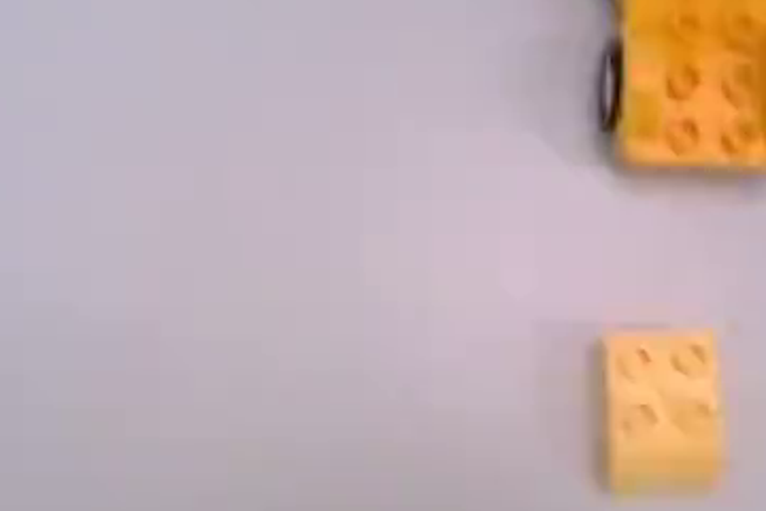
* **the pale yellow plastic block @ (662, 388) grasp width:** 0.033 meters
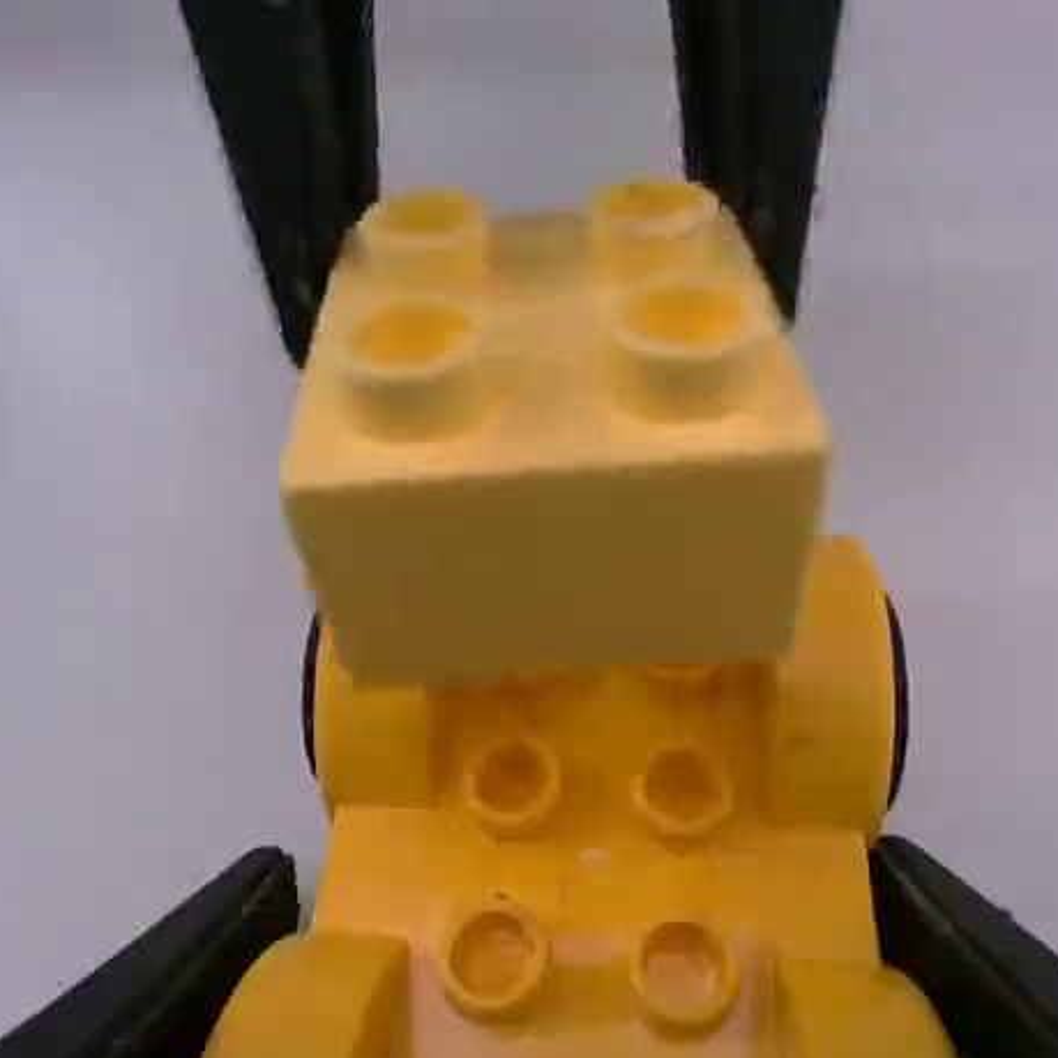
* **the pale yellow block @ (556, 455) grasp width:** 0.033 meters
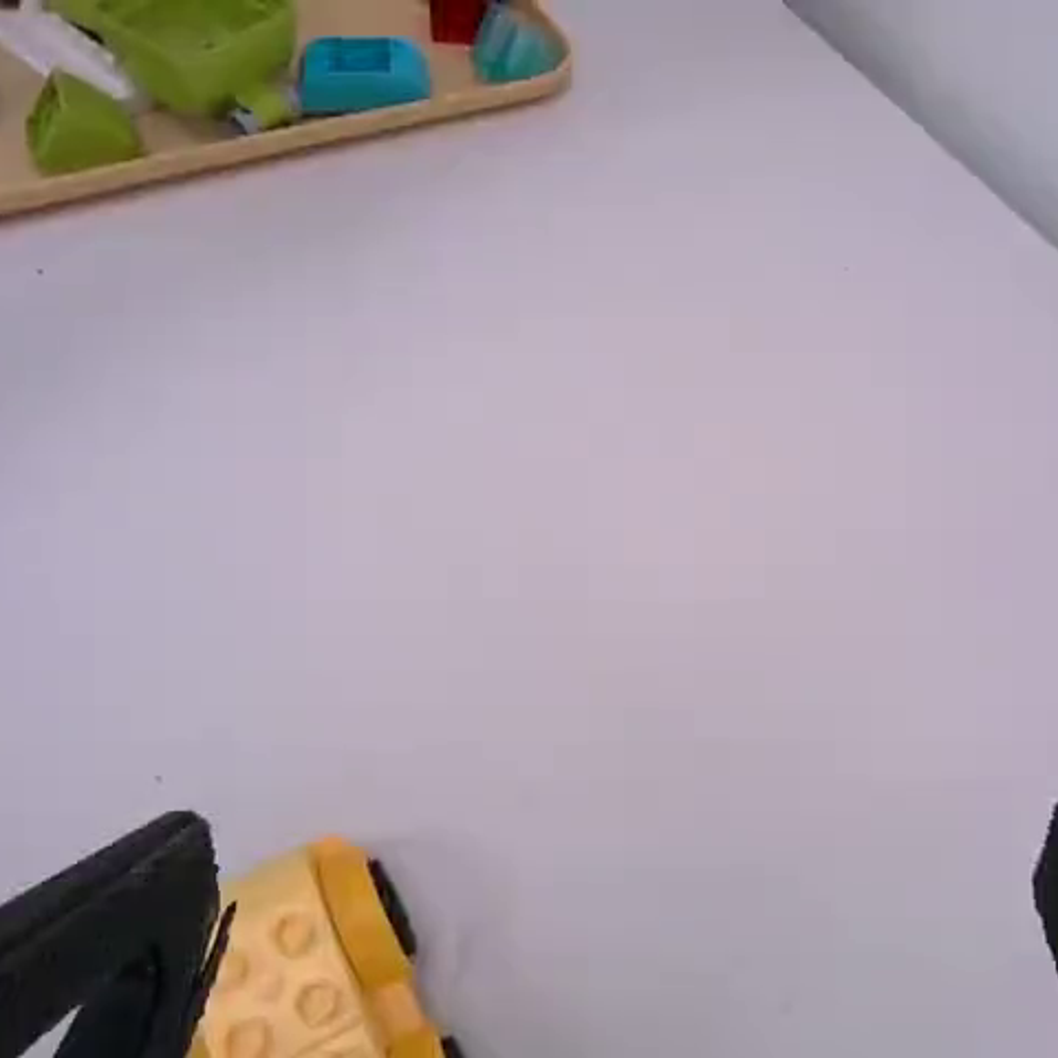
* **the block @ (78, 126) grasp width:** 0.039 meters
